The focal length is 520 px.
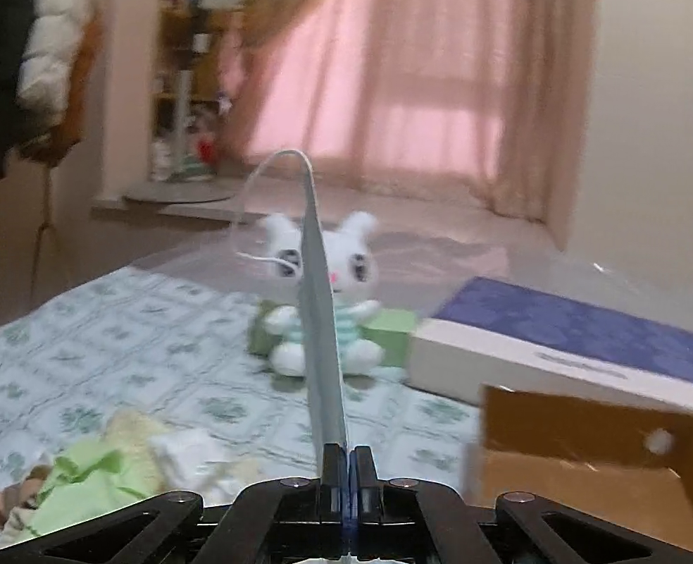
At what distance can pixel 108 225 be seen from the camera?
1.625 m

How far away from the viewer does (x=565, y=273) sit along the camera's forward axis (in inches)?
41.26

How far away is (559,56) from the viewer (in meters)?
1.732

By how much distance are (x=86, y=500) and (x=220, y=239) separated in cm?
80.5

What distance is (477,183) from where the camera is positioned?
201.6 cm

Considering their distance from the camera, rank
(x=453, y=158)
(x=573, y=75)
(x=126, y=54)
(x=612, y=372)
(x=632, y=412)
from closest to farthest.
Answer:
(x=632, y=412), (x=612, y=372), (x=573, y=75), (x=126, y=54), (x=453, y=158)

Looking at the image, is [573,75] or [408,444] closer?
[408,444]

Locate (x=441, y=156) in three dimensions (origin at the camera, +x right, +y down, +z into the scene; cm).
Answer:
(37.7, -50.3, 203.6)

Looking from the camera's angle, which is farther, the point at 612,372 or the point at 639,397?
the point at 612,372

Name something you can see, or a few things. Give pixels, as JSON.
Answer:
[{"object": "pale blue face mask", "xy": [321, 331]}]

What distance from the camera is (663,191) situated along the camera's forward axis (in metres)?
1.160

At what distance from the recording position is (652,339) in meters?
0.576

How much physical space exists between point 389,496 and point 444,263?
0.971 metres

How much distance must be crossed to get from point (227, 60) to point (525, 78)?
1.245 metres

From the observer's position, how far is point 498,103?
1913mm

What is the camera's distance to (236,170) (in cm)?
224.8

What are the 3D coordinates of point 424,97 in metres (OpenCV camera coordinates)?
(0.306, -0.736, 1.995)

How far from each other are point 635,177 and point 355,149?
1.182 meters
